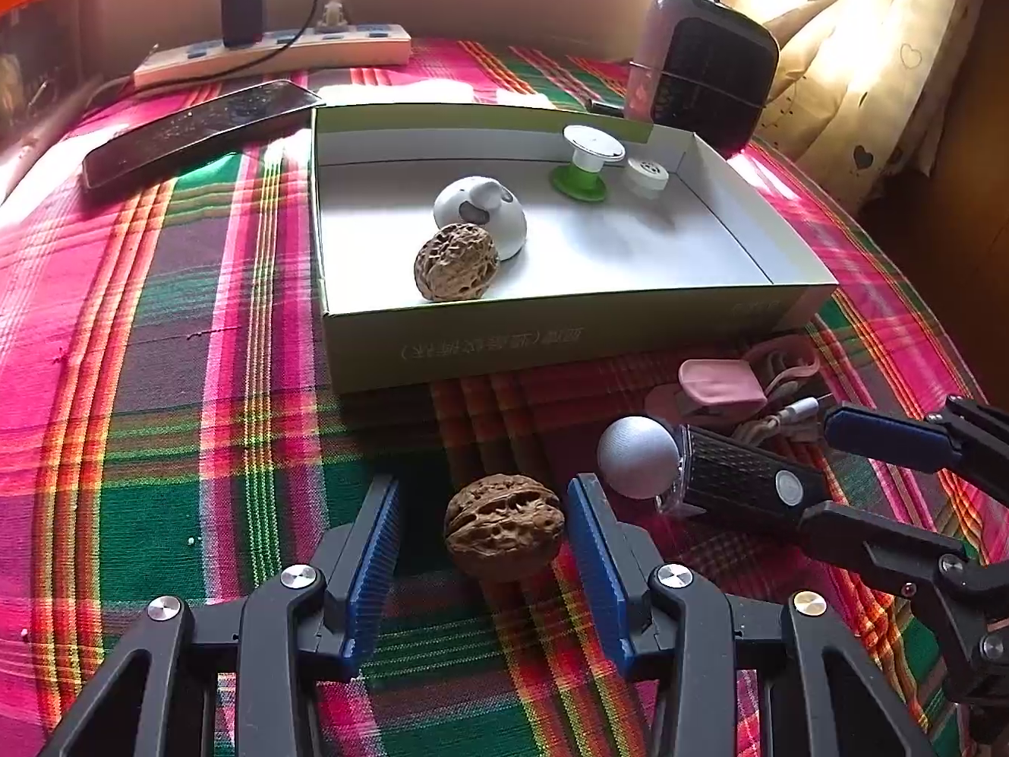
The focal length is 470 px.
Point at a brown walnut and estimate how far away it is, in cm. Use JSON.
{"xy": [503, 528], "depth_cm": 10.4}
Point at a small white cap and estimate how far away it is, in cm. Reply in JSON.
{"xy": [647, 178], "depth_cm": 23.7}
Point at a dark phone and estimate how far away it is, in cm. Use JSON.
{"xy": [196, 129], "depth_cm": 21.4}
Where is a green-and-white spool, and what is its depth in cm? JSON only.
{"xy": [587, 163], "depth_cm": 22.1}
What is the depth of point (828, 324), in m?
0.23
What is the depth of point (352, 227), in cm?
18.9
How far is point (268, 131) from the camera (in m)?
0.23
